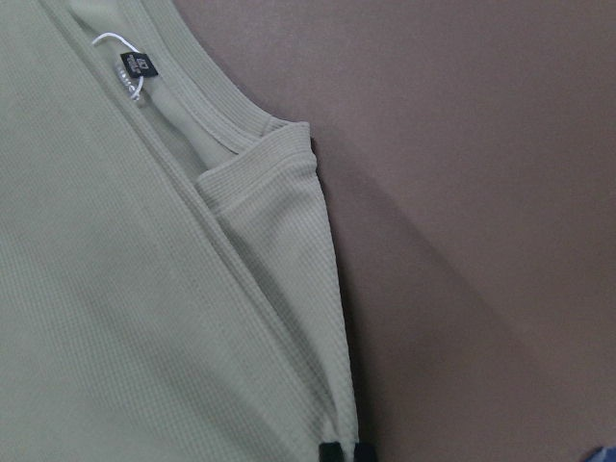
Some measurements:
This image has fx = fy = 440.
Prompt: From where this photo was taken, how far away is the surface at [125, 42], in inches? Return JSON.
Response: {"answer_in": 9.3}

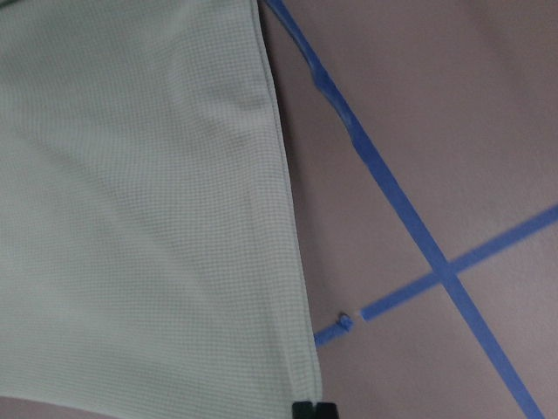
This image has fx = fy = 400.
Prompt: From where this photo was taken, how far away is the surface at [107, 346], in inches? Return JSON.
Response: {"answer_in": 9.9}

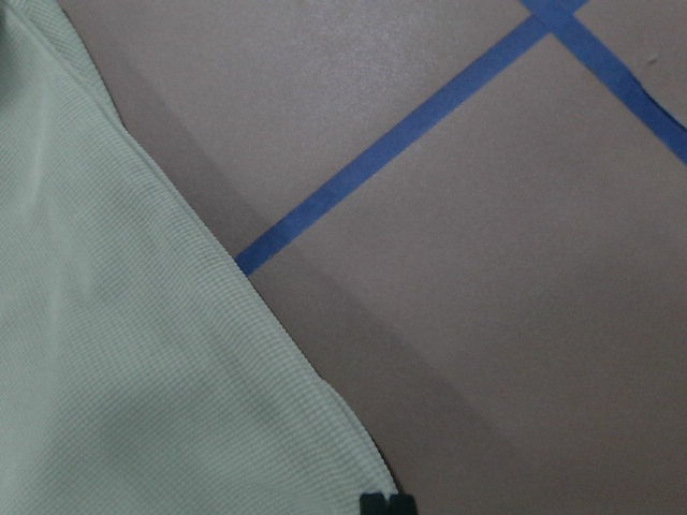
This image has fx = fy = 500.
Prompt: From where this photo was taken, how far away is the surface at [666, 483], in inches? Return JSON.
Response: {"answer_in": 6.3}

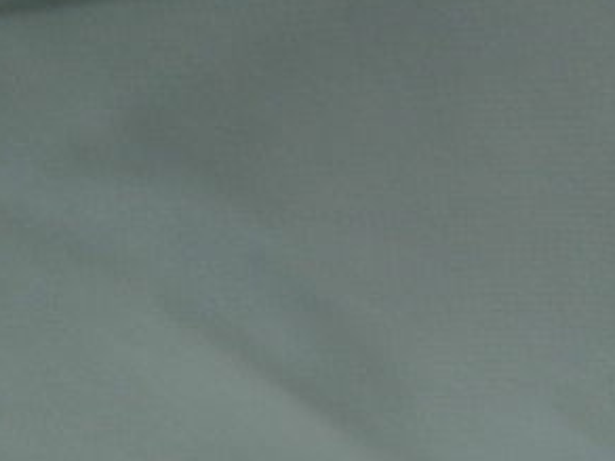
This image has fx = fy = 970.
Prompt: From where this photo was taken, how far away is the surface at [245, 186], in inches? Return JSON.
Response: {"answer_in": 9.1}

